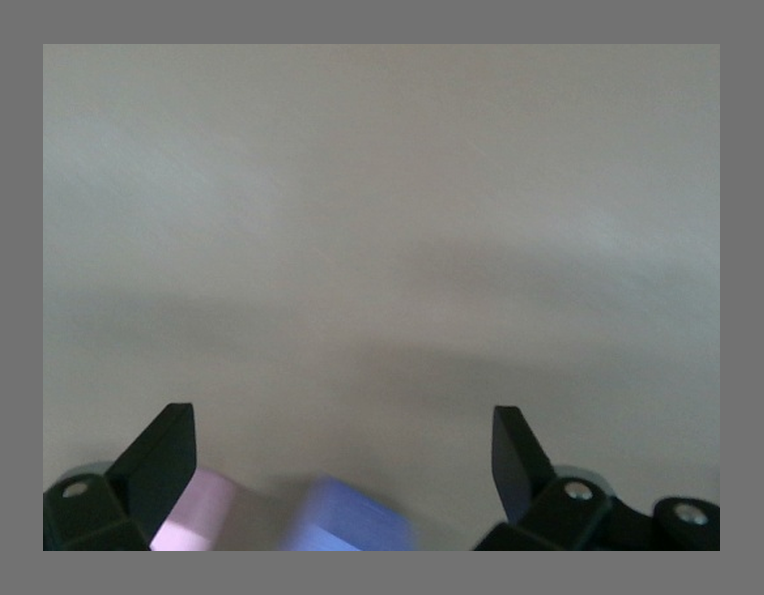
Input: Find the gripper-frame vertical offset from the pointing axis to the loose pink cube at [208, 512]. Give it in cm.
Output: 10.2 cm down in the tool frame.
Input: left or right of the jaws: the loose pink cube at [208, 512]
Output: The loose pink cube at [208, 512]? left.
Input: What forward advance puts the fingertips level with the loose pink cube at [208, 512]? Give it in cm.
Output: About 11.4 cm, forward only.
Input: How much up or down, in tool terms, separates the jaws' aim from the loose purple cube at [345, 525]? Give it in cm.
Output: Looks like 10.7 cm down.
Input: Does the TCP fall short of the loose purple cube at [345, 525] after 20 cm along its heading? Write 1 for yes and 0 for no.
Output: 0
